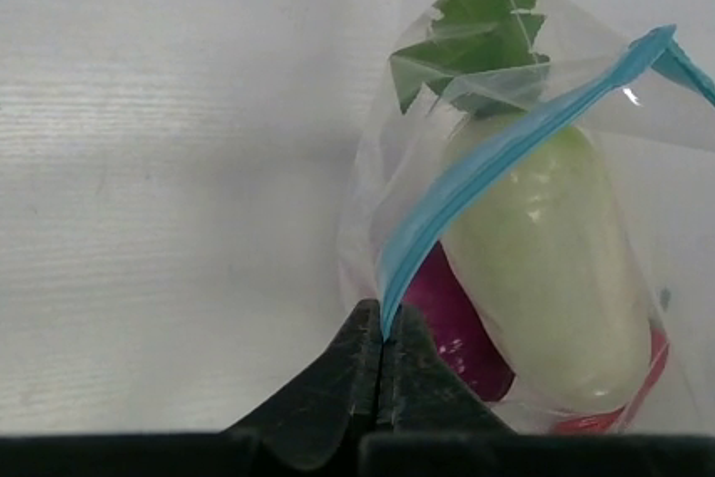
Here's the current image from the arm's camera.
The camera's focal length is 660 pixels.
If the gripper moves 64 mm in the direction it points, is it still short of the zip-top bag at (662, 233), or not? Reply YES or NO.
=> YES
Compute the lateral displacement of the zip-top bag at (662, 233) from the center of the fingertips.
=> From here, 13.8 cm to the right.
